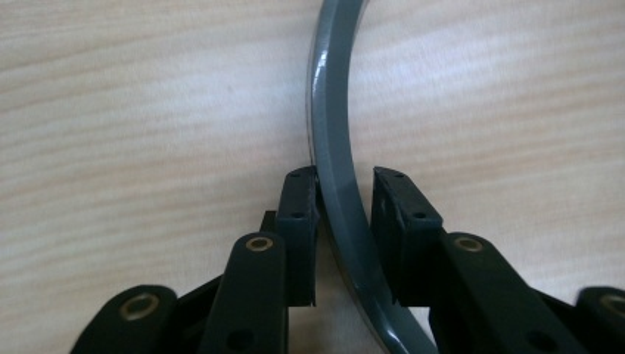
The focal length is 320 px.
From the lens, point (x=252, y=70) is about 11.7 centimeters away.
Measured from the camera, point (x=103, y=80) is 11.5 centimeters away.
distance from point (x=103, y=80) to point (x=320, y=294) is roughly 10.9 centimeters
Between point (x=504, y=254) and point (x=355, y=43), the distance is 9.3 centimeters.
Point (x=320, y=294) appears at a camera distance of 10.9 centimeters.
